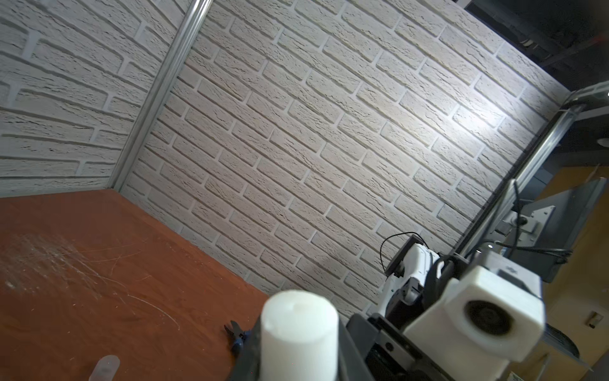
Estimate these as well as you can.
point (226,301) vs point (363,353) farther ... Point (226,301)
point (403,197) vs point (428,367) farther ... Point (403,197)
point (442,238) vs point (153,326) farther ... Point (442,238)
